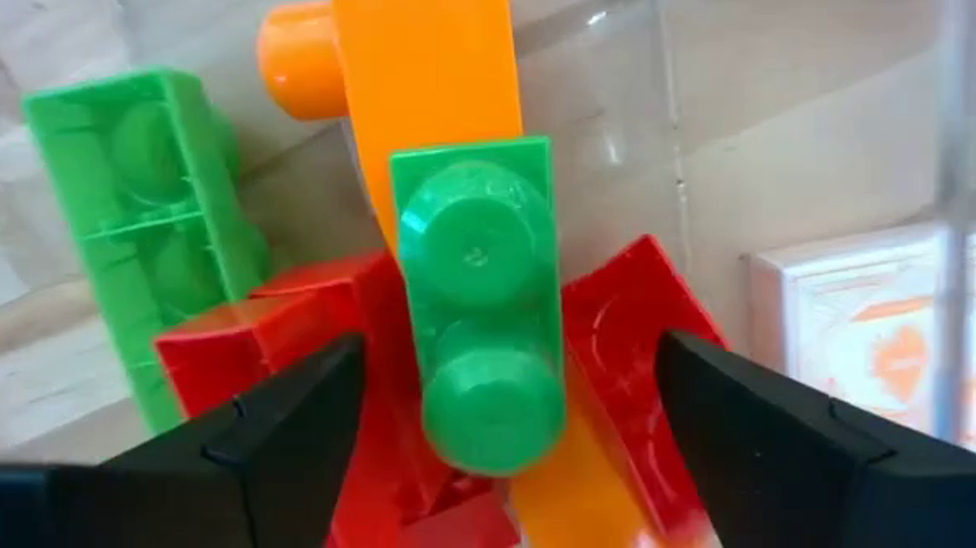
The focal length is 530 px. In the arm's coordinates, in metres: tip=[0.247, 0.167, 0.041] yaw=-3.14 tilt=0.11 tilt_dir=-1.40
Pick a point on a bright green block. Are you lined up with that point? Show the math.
Bright green block: at (136, 141)
Going straight down, the gripper lands at: (515, 350)
Gap right in the picture ≈ -0.087 m
Gap up in the picture ≈ 0.042 m
Picture right, in the arm's axes = (cos(yaw), sin(yaw)) = (cos(-3.14), sin(-3.14)) = (-1.000, -0.002)
Picture up, in the arm's axes = (-sin(yaw), cos(yaw)) = (0.002, -1.000)
Move = gap right × picture right + gap up × picture up = -0.087 × (-1.000, -0.002) + 0.042 × (0.002, -1.000) = (0.087, -0.042) m
Goal = tip + move = (0.247, 0.167) + (0.087, -0.042) = (0.334, 0.125) m
Length of the move = √(0.087² + (-0.042)²) = 0.097 m
Lined up (within 0.02 m)? 0.097 ≥ 0.02, so no
